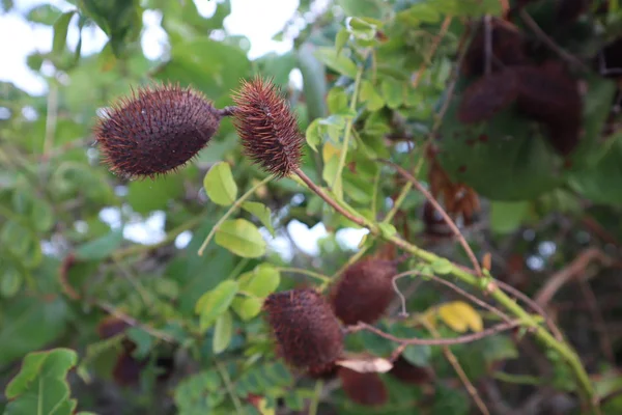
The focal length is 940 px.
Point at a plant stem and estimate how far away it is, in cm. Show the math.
Location: (476, 283)
Edges: (298, 169), (598, 404)
Apparent size = √((598 - 298)² + (404 - 169)²) = 381 px
True size ≈ 22.7 cm
Distance = focal length · true size / apparent size = 940 · 22.7 / 381 = 56.0 cm
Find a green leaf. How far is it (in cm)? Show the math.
Location: (499, 156)
Edges: (441, 134), (563, 177)
Apparent size = √((563 - 441)² + (177 - 134)²) = 129 px
True size ≈ 9.2 cm
Distance = focal length · true size / apparent size = 940 · 9.2 / 129 = 67.0 cm
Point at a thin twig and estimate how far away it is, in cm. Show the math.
Location: (437, 341)
Edges: (346, 331), (520, 323)
Apparent size = √((520 - 346)² + (331 - 323)²) = 174 px
True size ≈ 10.1 cm
Distance = focal length · true size / apparent size = 940 · 10.1 / 174 = 54.6 cm
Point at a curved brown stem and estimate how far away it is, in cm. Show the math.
Location: (441, 212)
Edges: (383, 159), (482, 274)
Apparent size = √((482 - 383)² + (274 - 159)²) = 152 px
True size ≈ 8.7 cm
Distance = focal length · true size / apparent size = 940 · 8.7 / 152 = 53.8 cm
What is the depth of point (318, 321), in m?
0.51
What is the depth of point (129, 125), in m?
0.46
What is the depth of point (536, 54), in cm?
68.7
